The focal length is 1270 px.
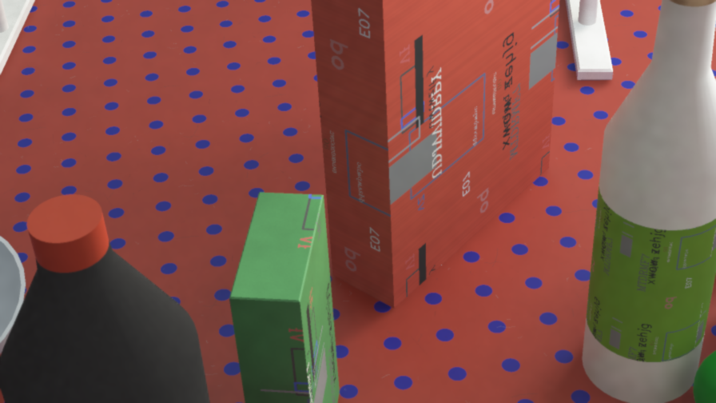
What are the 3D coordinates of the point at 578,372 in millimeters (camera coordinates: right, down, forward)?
(147, 114, 851)

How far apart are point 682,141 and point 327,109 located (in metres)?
0.239

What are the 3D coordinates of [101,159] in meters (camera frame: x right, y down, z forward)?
(-0.213, -0.035, 1.054)

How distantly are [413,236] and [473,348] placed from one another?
8.7 centimetres

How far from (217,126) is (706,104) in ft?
1.620

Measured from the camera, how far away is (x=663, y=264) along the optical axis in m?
0.747

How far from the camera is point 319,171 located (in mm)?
1029

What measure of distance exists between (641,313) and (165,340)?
34.7cm

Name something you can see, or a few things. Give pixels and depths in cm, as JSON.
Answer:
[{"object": "box", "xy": [285, 304], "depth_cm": 67.3}]

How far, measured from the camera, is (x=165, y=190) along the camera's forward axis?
101.9 centimetres

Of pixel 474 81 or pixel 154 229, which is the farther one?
pixel 154 229

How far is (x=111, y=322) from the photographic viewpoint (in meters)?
0.523

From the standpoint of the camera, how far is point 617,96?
3.577ft

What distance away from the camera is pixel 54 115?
110.6 centimetres

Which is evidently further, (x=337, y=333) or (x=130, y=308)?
(x=337, y=333)

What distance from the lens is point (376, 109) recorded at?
0.799m

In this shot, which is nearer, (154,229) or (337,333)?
(337,333)

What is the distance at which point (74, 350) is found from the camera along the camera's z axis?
521 mm
